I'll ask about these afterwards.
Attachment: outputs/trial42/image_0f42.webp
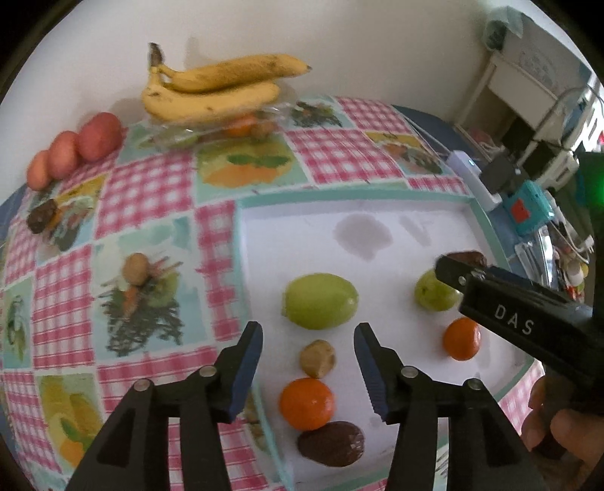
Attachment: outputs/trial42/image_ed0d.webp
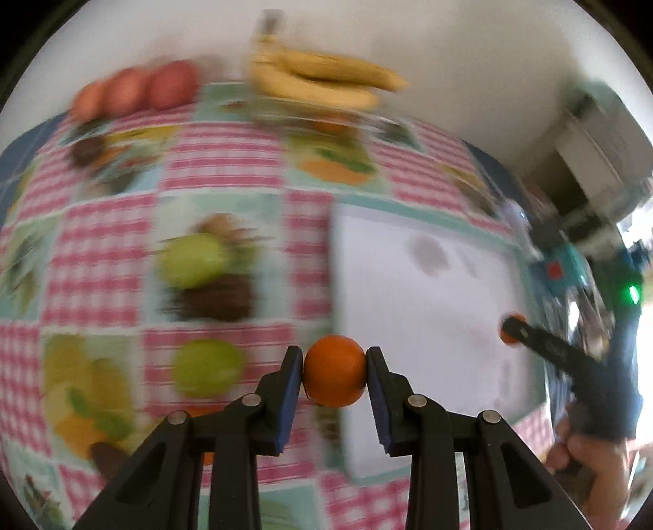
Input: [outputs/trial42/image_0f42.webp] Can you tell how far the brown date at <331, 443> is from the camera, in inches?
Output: 4.5
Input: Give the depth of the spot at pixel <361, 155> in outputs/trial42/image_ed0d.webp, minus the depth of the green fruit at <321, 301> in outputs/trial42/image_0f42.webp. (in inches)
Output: 5.3
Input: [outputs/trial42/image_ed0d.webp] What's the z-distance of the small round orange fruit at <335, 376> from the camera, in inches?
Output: 4.2
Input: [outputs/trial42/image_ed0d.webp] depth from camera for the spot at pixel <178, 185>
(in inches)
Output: 7.5
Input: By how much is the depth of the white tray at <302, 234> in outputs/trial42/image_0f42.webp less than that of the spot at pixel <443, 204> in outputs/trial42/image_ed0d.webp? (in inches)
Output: 3.5
